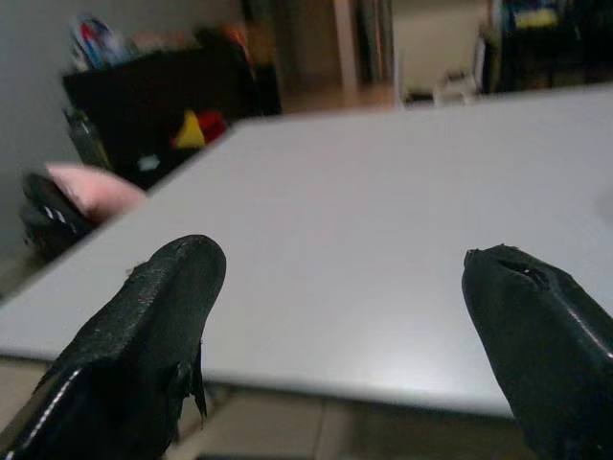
distance from camera to the surface at (492, 348) (cm): 8.9
the surface at (492, 348) to the surface at (406, 359) straight line (cm): 19.5
the surface at (93, 236) observed depth (cm): 53.9
